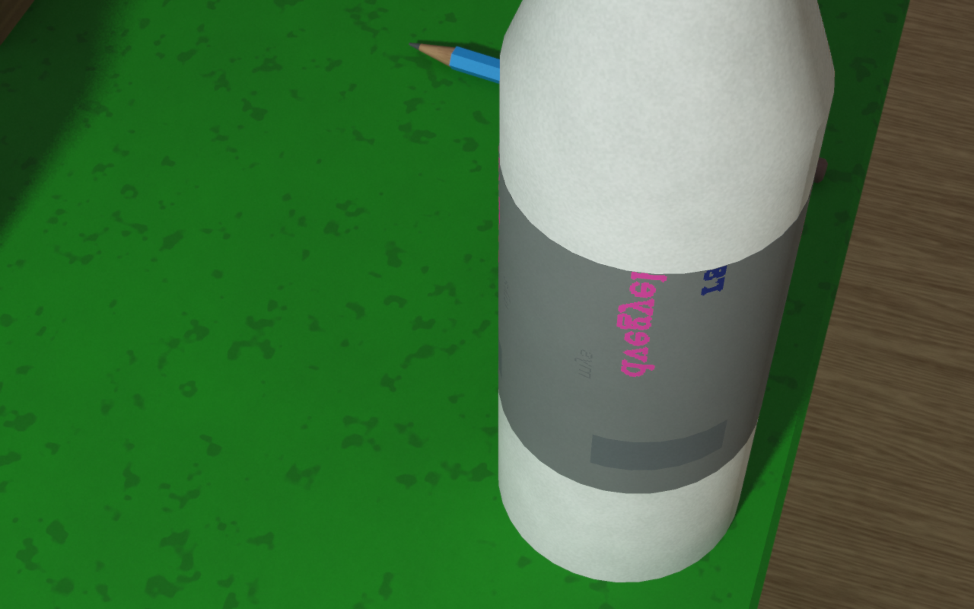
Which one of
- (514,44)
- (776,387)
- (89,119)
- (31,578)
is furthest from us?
(89,119)

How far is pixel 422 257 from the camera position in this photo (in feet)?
1.435

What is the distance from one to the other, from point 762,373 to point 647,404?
0.029 metres

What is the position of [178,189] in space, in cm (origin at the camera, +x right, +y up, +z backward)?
(-8.8, 3.3, -45.3)

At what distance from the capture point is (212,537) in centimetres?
38.3

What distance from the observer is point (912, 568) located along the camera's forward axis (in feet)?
3.550

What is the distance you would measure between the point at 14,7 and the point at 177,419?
164 mm

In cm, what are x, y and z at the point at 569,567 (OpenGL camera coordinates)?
(2.0, -6.2, -37.6)

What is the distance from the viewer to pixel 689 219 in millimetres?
273

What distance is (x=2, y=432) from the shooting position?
40.2cm

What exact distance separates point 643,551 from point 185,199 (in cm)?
17.3

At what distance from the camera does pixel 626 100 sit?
0.260 metres

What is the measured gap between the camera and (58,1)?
50.3cm

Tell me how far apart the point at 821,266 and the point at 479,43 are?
130mm

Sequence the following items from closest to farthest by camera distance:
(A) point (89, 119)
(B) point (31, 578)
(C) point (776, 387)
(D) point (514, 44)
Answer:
(D) point (514, 44), (B) point (31, 578), (C) point (776, 387), (A) point (89, 119)

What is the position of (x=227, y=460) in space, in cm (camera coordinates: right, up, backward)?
(-6.5, -3.9, -39.7)

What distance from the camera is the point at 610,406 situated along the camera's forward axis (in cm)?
31.9

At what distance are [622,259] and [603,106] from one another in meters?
0.033

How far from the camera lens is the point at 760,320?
309 millimetres

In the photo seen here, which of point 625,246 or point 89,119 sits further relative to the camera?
point 89,119

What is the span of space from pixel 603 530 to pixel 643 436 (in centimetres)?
4.0

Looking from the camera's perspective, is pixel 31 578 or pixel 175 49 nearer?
pixel 31 578

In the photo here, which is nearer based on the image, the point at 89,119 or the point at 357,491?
the point at 357,491
